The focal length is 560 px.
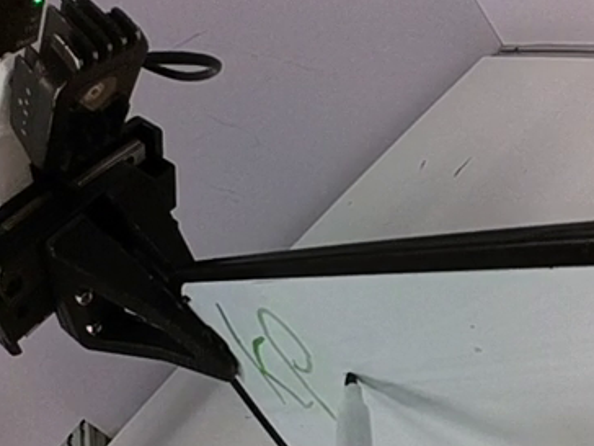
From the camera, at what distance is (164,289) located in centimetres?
19.7

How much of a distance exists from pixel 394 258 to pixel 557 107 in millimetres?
481

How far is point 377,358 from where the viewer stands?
12.8 centimetres

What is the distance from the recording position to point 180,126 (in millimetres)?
618

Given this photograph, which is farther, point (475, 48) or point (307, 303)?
point (475, 48)

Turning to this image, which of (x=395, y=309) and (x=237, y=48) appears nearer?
(x=395, y=309)

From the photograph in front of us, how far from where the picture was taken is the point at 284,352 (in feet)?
0.537

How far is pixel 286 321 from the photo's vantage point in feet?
0.494

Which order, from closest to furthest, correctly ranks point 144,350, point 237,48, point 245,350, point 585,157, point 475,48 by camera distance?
point 245,350
point 144,350
point 585,157
point 237,48
point 475,48

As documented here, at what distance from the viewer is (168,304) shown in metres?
0.195

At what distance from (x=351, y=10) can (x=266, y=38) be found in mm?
112

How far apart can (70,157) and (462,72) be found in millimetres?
642

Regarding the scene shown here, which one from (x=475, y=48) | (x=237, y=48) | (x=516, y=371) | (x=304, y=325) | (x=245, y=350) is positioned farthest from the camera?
(x=475, y=48)

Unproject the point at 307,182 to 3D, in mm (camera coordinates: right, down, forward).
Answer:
(13, -50, 683)

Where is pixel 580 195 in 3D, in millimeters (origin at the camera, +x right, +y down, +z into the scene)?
(217, -25, 397)

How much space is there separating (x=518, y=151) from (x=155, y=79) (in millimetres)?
385

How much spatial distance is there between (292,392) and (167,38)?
1.667 feet

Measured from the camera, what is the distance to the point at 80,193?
0.207m

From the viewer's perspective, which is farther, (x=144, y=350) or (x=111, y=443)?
(x=111, y=443)

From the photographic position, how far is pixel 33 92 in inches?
5.76

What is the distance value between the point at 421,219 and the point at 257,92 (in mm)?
249

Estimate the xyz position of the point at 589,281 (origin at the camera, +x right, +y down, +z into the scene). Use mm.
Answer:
(43, 8, 74)

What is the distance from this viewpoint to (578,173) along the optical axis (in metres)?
0.417
